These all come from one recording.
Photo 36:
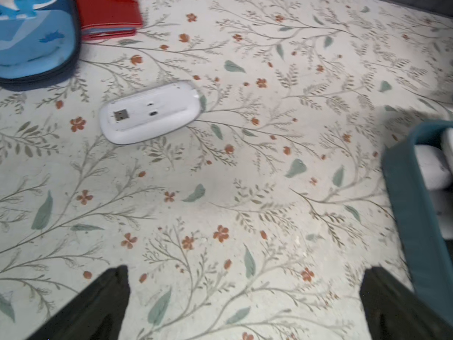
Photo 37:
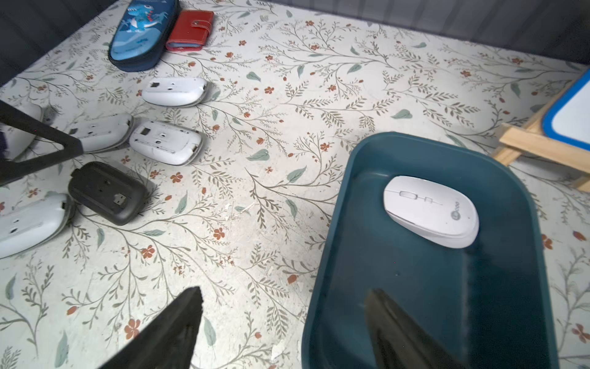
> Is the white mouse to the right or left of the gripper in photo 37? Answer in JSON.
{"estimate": "right"}
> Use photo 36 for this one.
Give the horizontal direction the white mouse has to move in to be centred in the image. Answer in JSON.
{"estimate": "right"}
